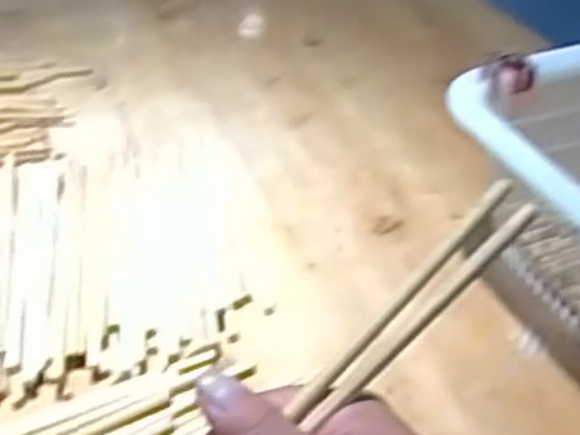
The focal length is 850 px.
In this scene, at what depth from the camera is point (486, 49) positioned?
89.6 cm

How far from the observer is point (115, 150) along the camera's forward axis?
0.723 meters

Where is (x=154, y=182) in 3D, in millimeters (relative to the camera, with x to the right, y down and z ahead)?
(-107, -27, 677)

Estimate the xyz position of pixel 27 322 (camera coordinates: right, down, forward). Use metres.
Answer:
(-0.165, 0.066, 0.536)

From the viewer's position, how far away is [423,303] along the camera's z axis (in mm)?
332

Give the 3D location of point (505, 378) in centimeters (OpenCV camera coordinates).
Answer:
(13.1, 9.8, 50.7)

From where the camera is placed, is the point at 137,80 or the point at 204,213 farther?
the point at 137,80

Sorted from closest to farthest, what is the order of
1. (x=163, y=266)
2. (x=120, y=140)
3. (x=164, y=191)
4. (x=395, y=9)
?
(x=163, y=266), (x=164, y=191), (x=120, y=140), (x=395, y=9)

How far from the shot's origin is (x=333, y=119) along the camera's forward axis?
0.769 m

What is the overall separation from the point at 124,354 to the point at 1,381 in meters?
0.072

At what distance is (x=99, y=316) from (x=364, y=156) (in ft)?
0.906

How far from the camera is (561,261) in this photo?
1.887ft

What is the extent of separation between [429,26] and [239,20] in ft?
0.695

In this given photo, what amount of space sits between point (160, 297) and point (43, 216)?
0.443ft

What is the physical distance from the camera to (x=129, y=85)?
834mm

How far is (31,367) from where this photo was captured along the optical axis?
0.509 m

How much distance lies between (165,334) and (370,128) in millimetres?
308

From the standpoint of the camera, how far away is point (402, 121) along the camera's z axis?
29.96 inches

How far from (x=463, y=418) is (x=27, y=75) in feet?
1.855

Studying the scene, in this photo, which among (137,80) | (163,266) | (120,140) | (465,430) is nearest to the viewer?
(465,430)

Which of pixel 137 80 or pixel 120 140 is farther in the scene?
pixel 137 80

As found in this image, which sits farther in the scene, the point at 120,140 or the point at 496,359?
the point at 120,140

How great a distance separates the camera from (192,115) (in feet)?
2.537
